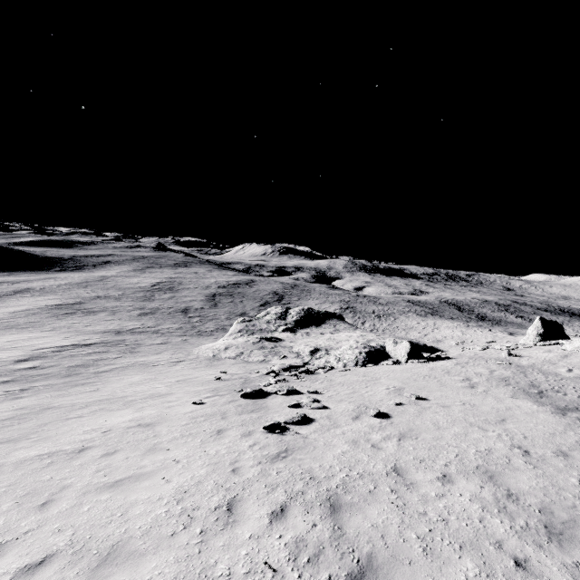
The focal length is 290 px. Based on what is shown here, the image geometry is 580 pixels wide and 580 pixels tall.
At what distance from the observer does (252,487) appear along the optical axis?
6793mm

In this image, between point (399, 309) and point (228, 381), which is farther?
point (399, 309)

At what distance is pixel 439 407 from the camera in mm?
12031

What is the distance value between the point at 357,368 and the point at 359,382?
22.1ft

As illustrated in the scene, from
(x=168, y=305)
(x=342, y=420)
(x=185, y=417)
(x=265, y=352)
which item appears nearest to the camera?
(x=342, y=420)

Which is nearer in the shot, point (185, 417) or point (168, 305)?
point (185, 417)

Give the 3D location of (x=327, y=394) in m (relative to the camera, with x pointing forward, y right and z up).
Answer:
(14.55, 1.89, -5.25)

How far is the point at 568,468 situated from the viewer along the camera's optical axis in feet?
24.6

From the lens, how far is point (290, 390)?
1498cm

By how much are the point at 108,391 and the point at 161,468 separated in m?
10.8

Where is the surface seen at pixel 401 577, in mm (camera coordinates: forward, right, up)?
(4457, 1720, -4422)

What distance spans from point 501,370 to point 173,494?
1977cm

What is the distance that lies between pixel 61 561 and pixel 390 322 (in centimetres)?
6359

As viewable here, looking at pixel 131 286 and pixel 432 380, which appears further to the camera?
pixel 131 286

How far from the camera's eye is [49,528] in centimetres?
562

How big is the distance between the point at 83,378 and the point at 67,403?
5869 mm

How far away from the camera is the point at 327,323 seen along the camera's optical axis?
4597 cm

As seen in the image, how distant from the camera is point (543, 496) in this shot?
6371 mm

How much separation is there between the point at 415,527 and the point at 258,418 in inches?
275

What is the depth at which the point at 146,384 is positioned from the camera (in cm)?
1780

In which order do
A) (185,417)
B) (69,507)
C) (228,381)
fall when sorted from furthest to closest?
(228,381) > (185,417) > (69,507)

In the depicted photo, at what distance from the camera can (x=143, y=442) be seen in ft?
31.1

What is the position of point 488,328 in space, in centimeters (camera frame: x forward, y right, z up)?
(5481, 3760, -728)
